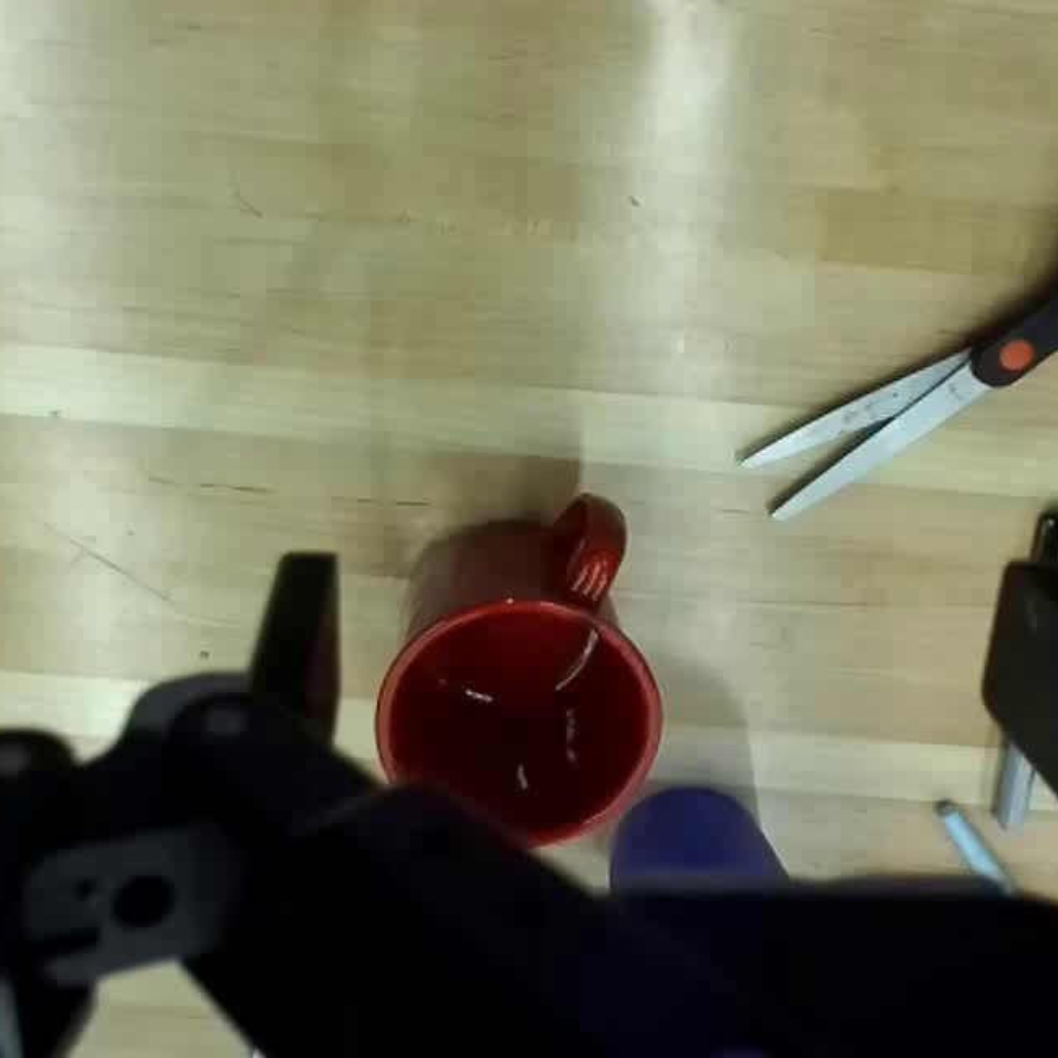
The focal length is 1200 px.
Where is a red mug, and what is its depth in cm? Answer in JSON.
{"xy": [518, 715], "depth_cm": 44.7}
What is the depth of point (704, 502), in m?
0.444
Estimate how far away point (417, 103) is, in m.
0.399
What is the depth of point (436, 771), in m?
0.404
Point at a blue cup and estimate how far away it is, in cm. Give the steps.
Position in the image: (696, 836)
Endpoints: (610, 838), (762, 833)
Span in pixels = sqrt((762 - 610)^2 + (838 - 833)^2) = 152 px
Physical span: about 5.8 cm
Depth = focal length * physical span / span in pixels = 1200 * 5.8 / 152 = 45.8 cm
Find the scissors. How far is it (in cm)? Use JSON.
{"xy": [1013, 350], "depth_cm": 41.0}
